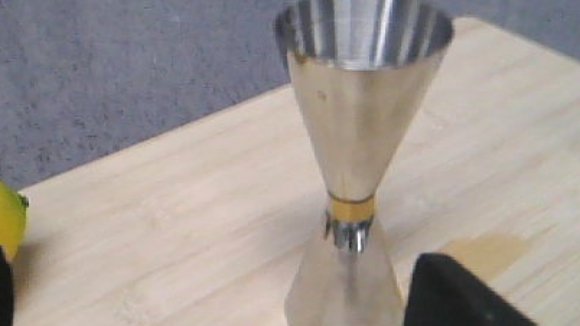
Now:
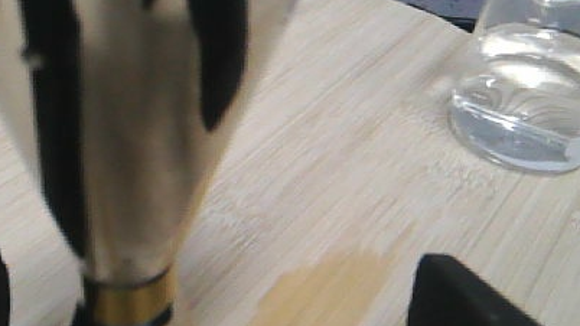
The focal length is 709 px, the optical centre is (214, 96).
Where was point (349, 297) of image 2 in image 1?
[496, 259]
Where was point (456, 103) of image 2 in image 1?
out of view
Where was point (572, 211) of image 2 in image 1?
out of view
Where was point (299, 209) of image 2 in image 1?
[472, 204]
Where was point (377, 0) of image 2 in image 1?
[571, 65]
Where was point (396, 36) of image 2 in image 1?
out of view
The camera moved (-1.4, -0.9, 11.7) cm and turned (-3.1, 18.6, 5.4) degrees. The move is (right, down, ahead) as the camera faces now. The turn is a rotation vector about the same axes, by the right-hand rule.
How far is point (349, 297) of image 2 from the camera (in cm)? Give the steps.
Match in image 1: (496, 259)
Lens distortion: small
Without the rotation = (496, 259) rotated by (3.1, -18.6, -5.4) degrees = (262, 194)
Disparity in y = 194 − 297 = -103 px
Pixels from centre = 194 − 96 = 98 px
Depth = (focal length × move down − pixels from centre × move ahead) ÷ disparity = (709 × (-0.9) − 98 × 11.7) ÷ (-103) = (-638.1 − 1146.6) ÷ (-103) = -1784.7 ÷ (-103) = 17.3 cm
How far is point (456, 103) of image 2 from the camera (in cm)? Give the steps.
Match in image 1: out of view, so can't triangulate
Estimated depth ≈ 23.1 cm
